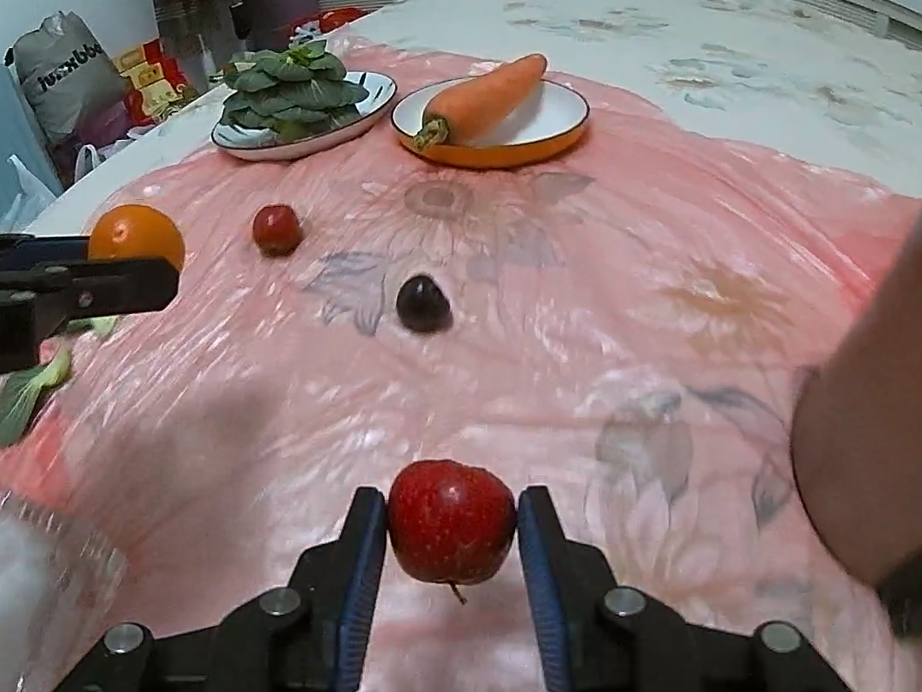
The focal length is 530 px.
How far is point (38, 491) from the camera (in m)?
0.229
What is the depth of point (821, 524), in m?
0.190
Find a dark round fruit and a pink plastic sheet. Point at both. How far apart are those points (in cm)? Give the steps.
Dark round fruit: at (424, 309), depth: about 27.2 cm
Pink plastic sheet: at (644, 289), depth: about 28.0 cm
Offset across the image: about 12.3 cm
Depth offset = 28.0 - 27.2 = 0.8 cm
Total distance = sqrt(offset across the image^2 + depth offset^2) = sqrt(12.3^2 + 0.8^2) = 12.3 cm
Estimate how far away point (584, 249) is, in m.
0.306
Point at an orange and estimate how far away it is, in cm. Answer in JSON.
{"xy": [129, 231], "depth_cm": 15.5}
